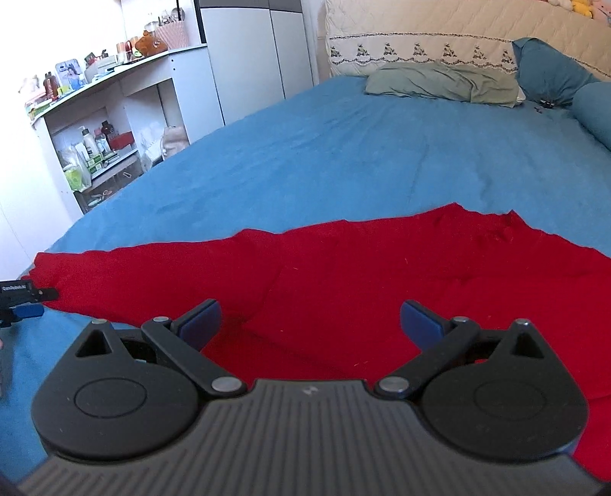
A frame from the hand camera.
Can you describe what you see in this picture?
Your gripper is over a bed with a blue cover and a red garment laid out on it, with pillows at the far end and a cluttered white shelf unit to the left.
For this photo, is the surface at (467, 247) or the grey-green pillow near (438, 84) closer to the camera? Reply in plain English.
The nearer one is the surface at (467, 247).
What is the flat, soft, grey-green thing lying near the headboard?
A pillow.
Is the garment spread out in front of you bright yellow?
No, the garment is red.
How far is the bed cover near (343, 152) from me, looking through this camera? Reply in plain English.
It's about 48.4 cm away.
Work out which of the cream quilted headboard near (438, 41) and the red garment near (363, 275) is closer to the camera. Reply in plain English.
The red garment is closer to the camera.
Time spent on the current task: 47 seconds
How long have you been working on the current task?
I have been working on it for 47 seconds.
